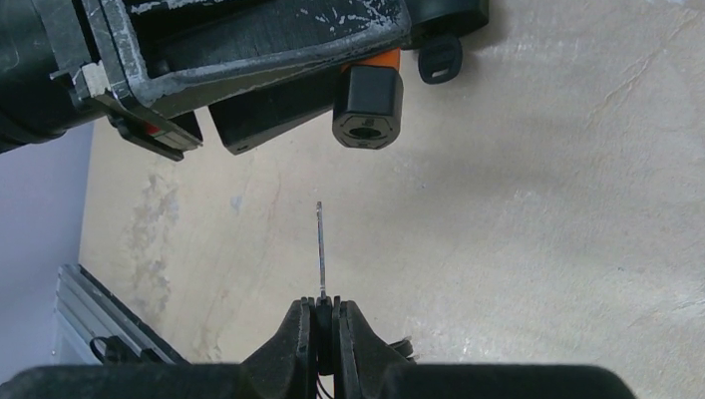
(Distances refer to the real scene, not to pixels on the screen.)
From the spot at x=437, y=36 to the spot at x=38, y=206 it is 0.607 meters.
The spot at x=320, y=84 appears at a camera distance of 0.180 meters.
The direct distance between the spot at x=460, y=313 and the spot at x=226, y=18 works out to 0.208 meters.
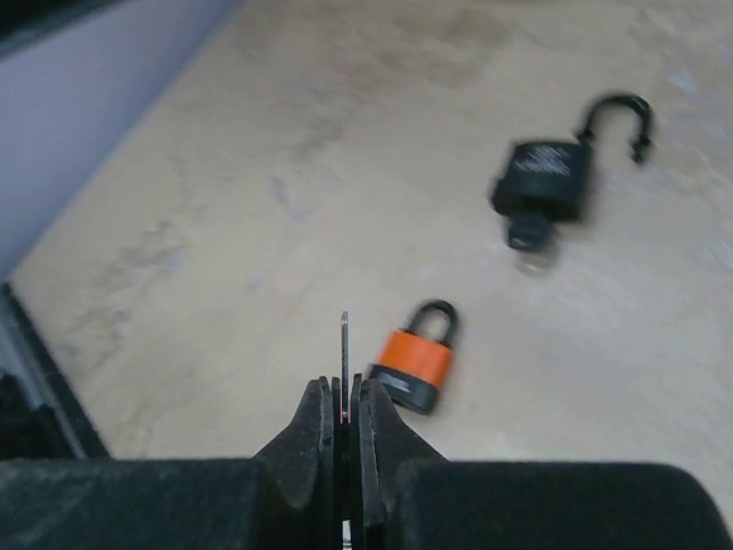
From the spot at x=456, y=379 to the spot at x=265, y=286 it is 0.183 meters.
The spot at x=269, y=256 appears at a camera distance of 0.459 meters.
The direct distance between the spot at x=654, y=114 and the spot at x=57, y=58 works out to 0.605 meters.
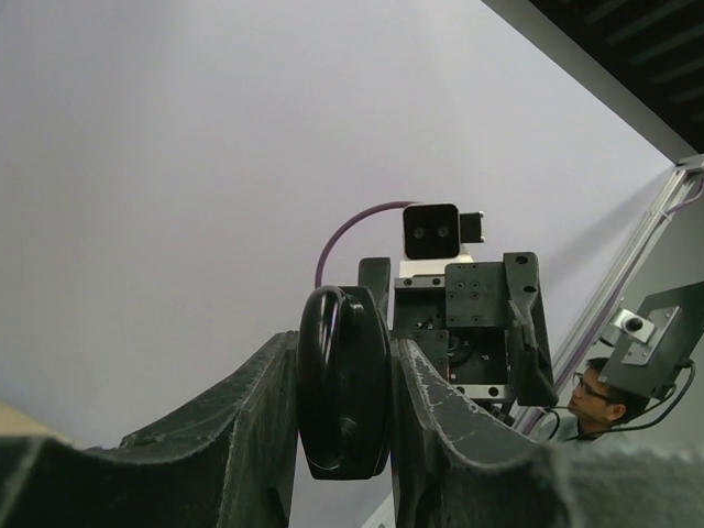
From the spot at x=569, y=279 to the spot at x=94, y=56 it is 0.837 meters.
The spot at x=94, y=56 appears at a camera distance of 0.717 meters.
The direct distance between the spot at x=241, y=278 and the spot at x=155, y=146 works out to 0.238 meters.
